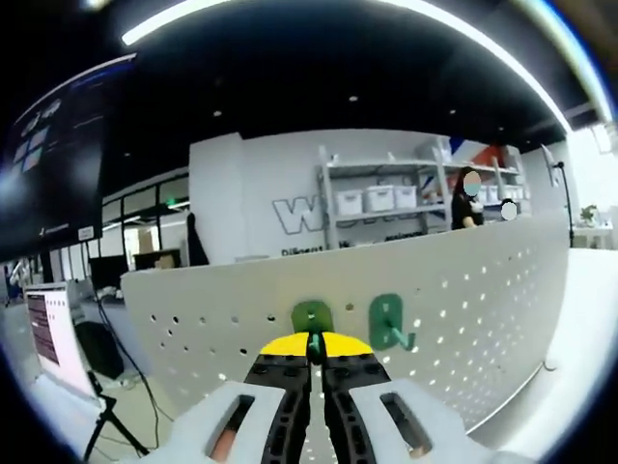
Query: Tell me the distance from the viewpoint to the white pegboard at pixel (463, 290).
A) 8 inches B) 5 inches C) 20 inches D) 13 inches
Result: B) 5 inches
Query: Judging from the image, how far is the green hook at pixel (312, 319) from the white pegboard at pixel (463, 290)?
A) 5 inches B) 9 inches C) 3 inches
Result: A) 5 inches
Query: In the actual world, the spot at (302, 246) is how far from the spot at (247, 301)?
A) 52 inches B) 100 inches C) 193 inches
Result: B) 100 inches
